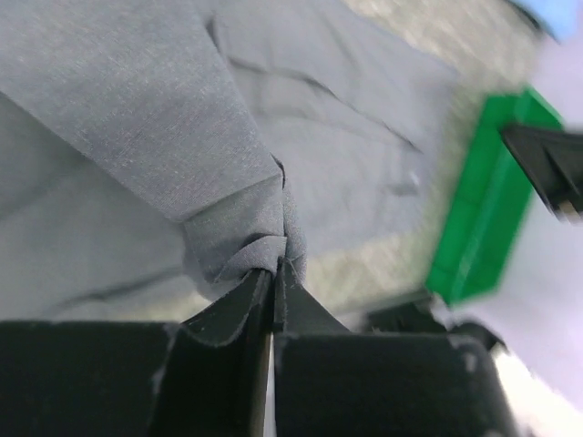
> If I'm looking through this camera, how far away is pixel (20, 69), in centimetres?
12.4
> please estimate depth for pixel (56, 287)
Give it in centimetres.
24.6
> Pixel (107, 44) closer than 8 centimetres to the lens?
no
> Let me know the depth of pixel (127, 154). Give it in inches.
5.6
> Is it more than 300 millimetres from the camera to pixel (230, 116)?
no
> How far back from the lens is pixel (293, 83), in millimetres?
312
